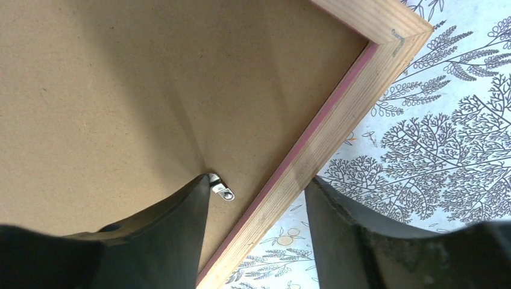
Q: you're the gripper. is the metal clip at (217, 185) less than 1 cm from your fingertips?
a: Yes b: No
A: b
Q: lateral offset of the fern-print cloth at (419, 164) from the gripper fingers?
a: 9.5 cm to the left b: 9.5 cm to the right
A: b
Q: How much more forward travel do the fingers need to be level with the fern-print cloth at (419, 164)?
A: 0.8 cm.
